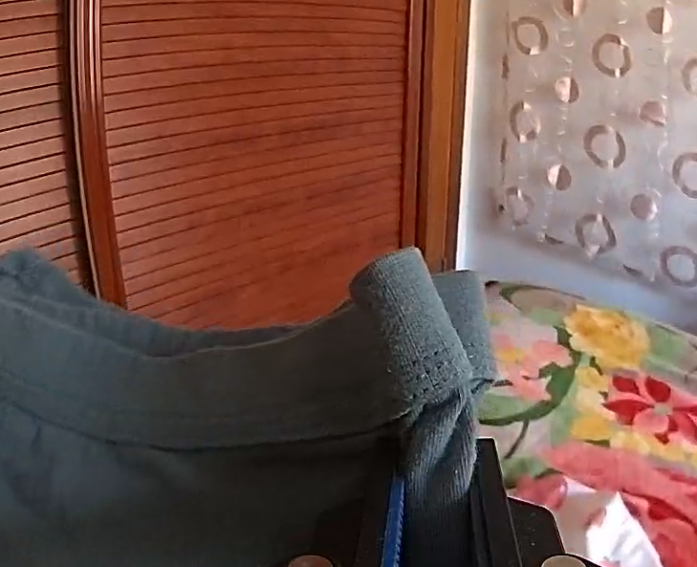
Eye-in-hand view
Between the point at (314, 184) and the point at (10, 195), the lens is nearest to the point at (10, 195).
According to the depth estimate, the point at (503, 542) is 8.0 cm from the camera.
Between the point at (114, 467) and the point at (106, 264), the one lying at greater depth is the point at (106, 264).
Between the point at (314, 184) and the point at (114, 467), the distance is 99.0 cm.
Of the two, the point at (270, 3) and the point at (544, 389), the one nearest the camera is the point at (270, 3).
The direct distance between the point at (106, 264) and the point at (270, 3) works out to 48.2 cm.
